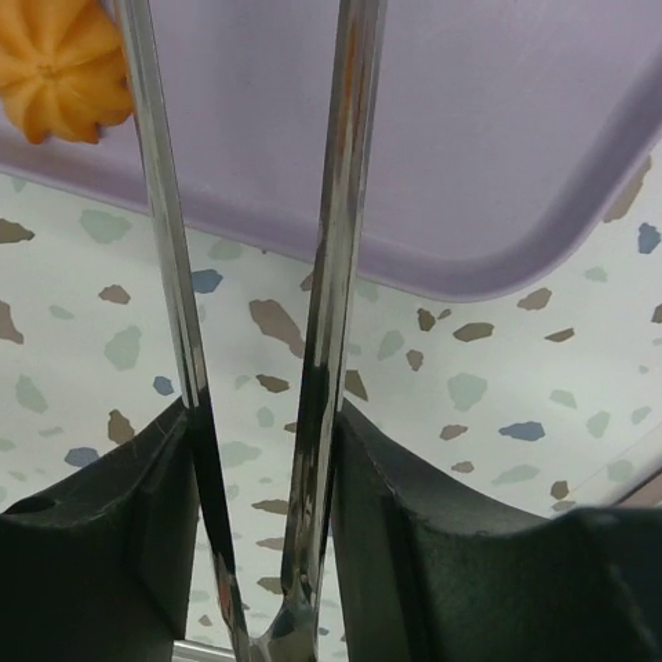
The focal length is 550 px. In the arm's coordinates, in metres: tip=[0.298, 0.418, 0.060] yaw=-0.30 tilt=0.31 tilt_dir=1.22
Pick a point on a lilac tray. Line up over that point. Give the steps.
Lilac tray: pixel (523, 106)
Going straight down, the gripper lands at: (262, 317)
Offset right in the picture ≈ 0.071 m
Offset up in the picture ≈ 0.070 m
Picture right, in the arm's axes = (cos(yaw), sin(yaw)) = (cos(-0.30), sin(-0.30)) = (0.955, -0.296)
Picture up, in the arm's axes = (-sin(yaw), cos(yaw)) = (0.296, 0.955)
Move = offset right * picture right + offset up * picture up = 0.071 * (0.955, -0.296) + 0.070 * (0.296, 0.955) = (0.089, 0.046) m
New position = tip + move = (0.298, 0.418) + (0.089, 0.046) = (0.387, 0.464) m
Distance to move = sqrt(0.089^2 + 0.046^2) = 0.100 m
Lined up before the move (within 0.02 m)? 0.100 >= 0.02, so no
